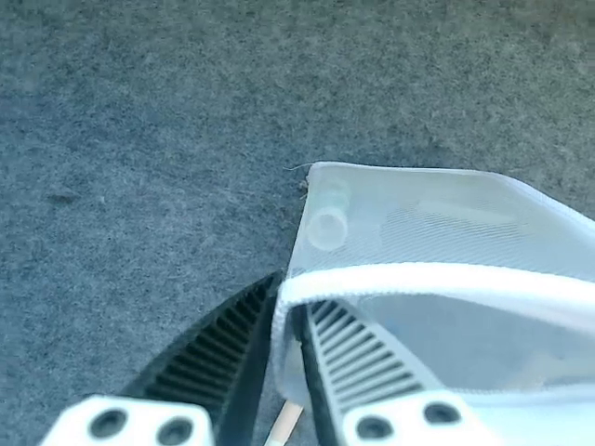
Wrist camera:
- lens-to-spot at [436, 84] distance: 318 millimetres
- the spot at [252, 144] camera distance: 309 millimetres
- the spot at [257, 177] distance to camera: 304 millimetres
